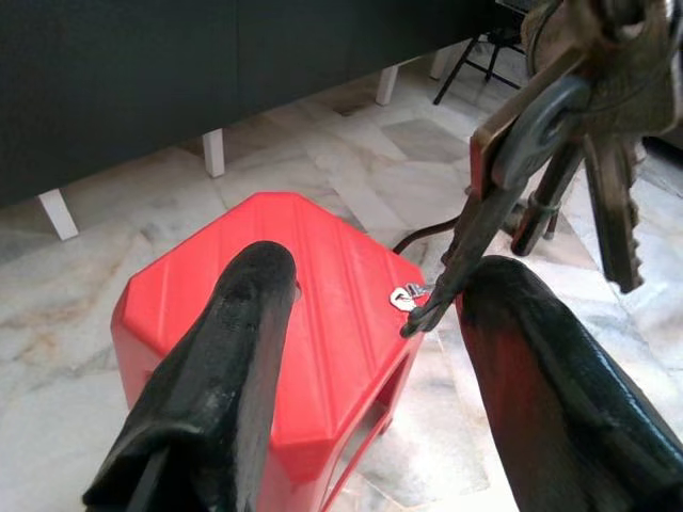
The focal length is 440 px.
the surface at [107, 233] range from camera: 104.3 centimetres
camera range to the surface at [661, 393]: 98.0 centimetres
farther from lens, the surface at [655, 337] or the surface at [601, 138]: the surface at [655, 337]
